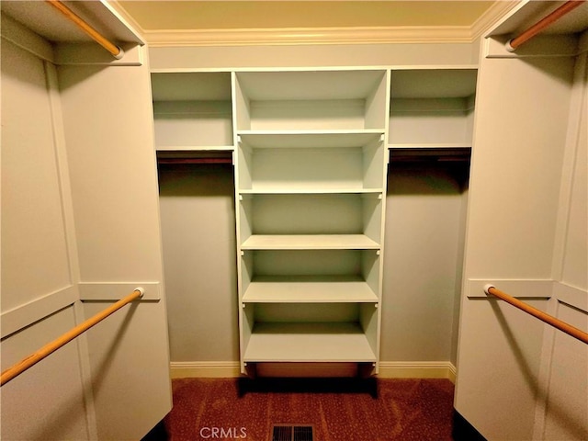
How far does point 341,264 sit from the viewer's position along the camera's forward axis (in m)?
1.76

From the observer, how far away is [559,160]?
1.10 meters

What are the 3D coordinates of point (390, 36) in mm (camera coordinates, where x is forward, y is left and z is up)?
(1521, -651, 1249)

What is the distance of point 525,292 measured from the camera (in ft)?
3.83

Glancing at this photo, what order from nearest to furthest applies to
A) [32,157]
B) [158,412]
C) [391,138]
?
[32,157]
[158,412]
[391,138]

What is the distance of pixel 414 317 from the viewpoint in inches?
70.2

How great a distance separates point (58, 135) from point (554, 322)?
2.36 meters

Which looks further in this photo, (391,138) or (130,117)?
(391,138)

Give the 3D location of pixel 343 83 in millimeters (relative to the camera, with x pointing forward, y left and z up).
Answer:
(1388, -304, 850)

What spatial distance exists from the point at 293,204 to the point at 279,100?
29.6 inches

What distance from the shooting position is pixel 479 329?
3.94ft

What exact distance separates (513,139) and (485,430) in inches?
61.5

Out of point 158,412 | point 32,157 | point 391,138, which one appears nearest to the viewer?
point 32,157

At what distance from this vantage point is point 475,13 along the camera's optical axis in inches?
54.5

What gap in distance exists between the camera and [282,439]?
137 cm

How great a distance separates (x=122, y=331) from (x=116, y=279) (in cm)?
29

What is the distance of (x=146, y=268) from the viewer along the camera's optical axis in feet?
3.96

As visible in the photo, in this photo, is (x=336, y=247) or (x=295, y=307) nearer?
(x=336, y=247)

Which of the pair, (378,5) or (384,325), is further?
(384,325)

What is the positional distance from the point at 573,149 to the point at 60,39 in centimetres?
249

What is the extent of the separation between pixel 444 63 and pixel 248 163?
59.4 inches

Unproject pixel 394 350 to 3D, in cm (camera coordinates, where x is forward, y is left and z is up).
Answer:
(182, -82, -105)

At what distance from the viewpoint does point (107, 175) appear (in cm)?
114
